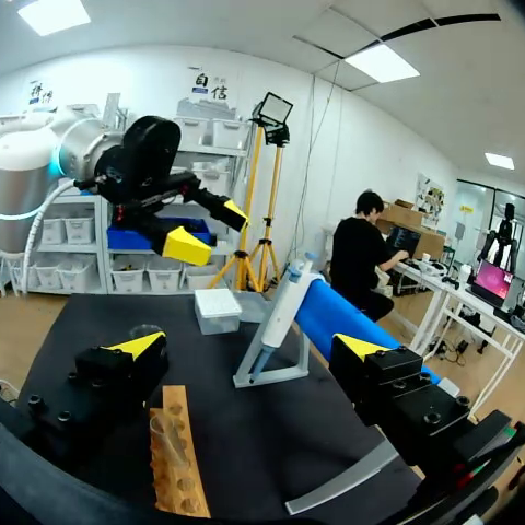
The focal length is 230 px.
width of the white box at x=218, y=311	114 mm.
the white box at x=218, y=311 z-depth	566 mm.
